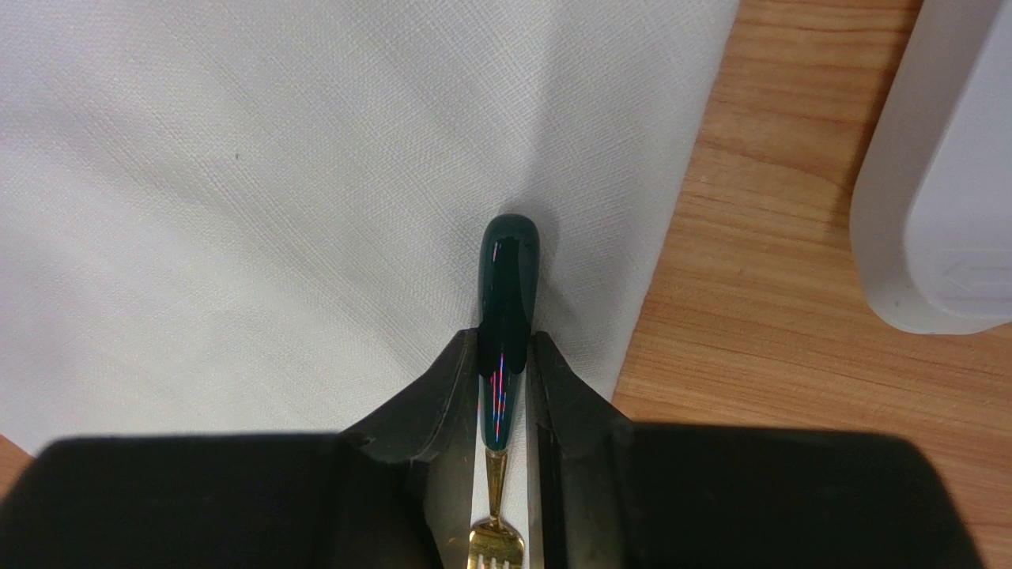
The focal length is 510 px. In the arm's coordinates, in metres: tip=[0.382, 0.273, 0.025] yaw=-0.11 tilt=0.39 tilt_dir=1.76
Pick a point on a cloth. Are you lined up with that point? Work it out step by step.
Cloth: pixel (269, 152)
Where the gripper would land: (497, 341)
Error right in the picture ≈ -0.060 m
Error up in the picture ≈ 0.054 m
Picture right, in the arm's axes = (cos(yaw), sin(yaw)) = (cos(-0.11), sin(-0.11)) = (0.994, -0.110)
Picture up, in the arm's axes = (-sin(yaw), cos(yaw)) = (0.110, 0.994)
Move = error right * picture right + error up * picture up = -0.060 * (0.994, -0.110) + 0.054 * (0.110, 0.994) = (-0.054, 0.060) m
Target = tip + move = (0.382, 0.273) + (-0.054, 0.060) = (0.328, 0.333) m
Distance to move = sqrt((-0.054)^2 + 0.060^2) = 0.081 m
Lined up (within 0.02 m)? 0.081 >= 0.02, so no
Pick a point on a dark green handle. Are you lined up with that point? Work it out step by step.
Dark green handle: pixel (511, 243)
Where the gripper would land: (497, 341)
Error right in the picture ≈ 0.004 m
Error up in the picture ≈ 0.034 m
Picture right, in the arm's axes = (cos(yaw), sin(yaw)) = (cos(-0.11), sin(-0.11)) = (0.994, -0.110)
Picture up, in the arm's axes = (-sin(yaw), cos(yaw)) = (0.110, 0.994)
Move = error right * picture right + error up * picture up = 0.004 * (0.994, -0.110) + 0.034 * (0.110, 0.994) = (0.008, 0.033) m
Target = tip + move = (0.382, 0.273) + (0.008, 0.033) = (0.390, 0.306) m
Distance to move = sqrt(0.008^2 + 0.033^2) = 0.034 m
Lined up (within 0.02 m)? 0.034 >= 0.02, so no
